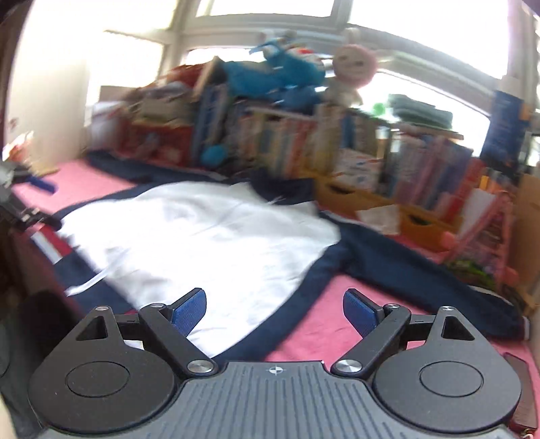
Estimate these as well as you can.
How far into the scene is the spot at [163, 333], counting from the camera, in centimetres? 6.9 cm
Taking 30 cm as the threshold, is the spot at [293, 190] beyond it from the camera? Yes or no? yes
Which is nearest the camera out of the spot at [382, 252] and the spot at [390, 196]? the spot at [382, 252]
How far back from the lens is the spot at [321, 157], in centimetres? 72.9 cm
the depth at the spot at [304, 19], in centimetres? 65.9 cm
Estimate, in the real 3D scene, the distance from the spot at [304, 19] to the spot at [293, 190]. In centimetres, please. 65.1 cm
